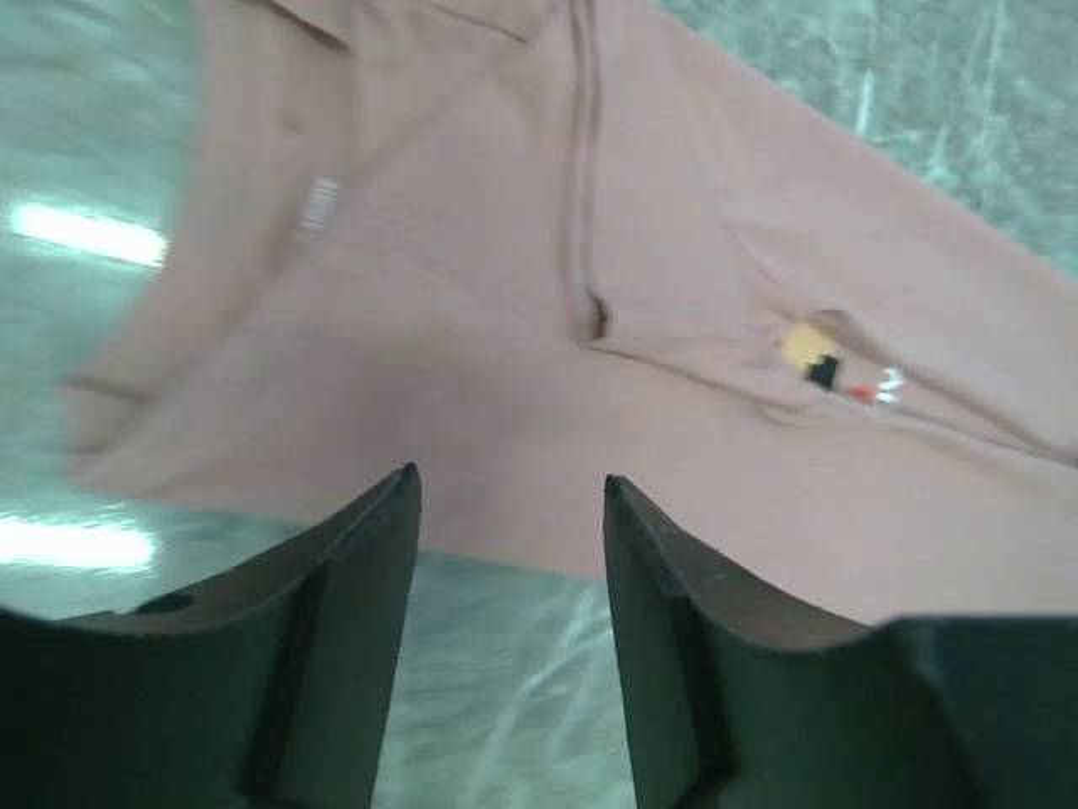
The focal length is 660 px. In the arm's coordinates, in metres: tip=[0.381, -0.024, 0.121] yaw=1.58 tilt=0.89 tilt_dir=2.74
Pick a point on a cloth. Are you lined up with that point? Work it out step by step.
Cloth: at (507, 245)
Where the gripper would land, going straight down: (397, 434)
Offset right in the image: about 0.041 m
Offset up in the image: about 0.071 m
Image right, in the arm's axes = (cos(yaw), sin(yaw)) = (cos(1.58), sin(1.58)) = (-0.009, 1.000)
Image up, in the arm's axes = (-sin(yaw), cos(yaw)) = (-1.000, -0.009)
Move = offset right * image right + offset up * image up = 0.041 * (-0.009, 1.000) + 0.071 * (-1.000, -0.009) = (-0.071, 0.040) m
Target = tip + move = (0.381, -0.024) + (-0.071, 0.040) = (0.310, 0.016) m
Distance to move = sqrt((-0.071)^2 + 0.040^2) = 0.081 m
Lined up (within 0.02 m)? 0.081 >= 0.02, so no
